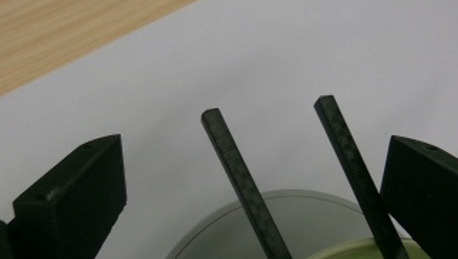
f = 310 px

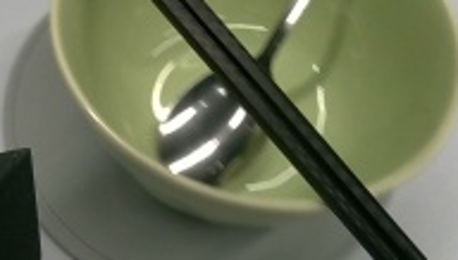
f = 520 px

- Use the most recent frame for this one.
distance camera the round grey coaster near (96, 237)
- 17.7 centimeters.
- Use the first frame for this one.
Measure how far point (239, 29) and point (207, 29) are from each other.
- 2.3 centimeters.
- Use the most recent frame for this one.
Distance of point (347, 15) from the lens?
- 19.9 centimeters.
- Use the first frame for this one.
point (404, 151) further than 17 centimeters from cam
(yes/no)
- No.
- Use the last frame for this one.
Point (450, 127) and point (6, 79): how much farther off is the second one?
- 6.4 centimeters.
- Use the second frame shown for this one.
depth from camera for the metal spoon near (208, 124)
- 17.1 centimeters.
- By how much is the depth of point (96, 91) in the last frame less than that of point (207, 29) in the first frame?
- 4.7 centimeters.
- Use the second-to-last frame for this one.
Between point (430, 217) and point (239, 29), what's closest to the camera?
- Point (430, 217).
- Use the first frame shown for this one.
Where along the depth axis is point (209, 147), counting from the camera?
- 17.7 centimeters.
